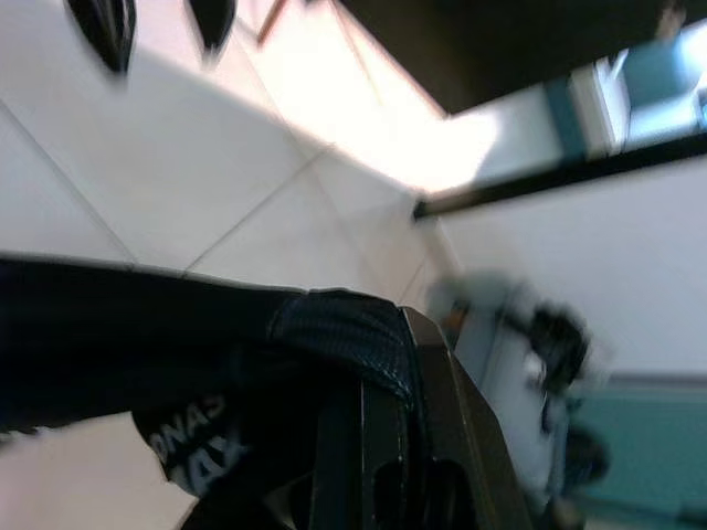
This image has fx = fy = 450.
Question: Need depth of the spot at pixel <73, 193> from the camera.
Answer: 0.783 meters

Question: Now find how far the spot at pixel <51, 184> is from the spot at pixel <335, 361>.
Answer: 0.874 meters

Question: How far back from the lens is the spot at pixel <411, 380>?
Answer: 0.076 meters

Question: Let me know the depth of the spot at pixel <446, 455>.
Answer: 0.066 meters

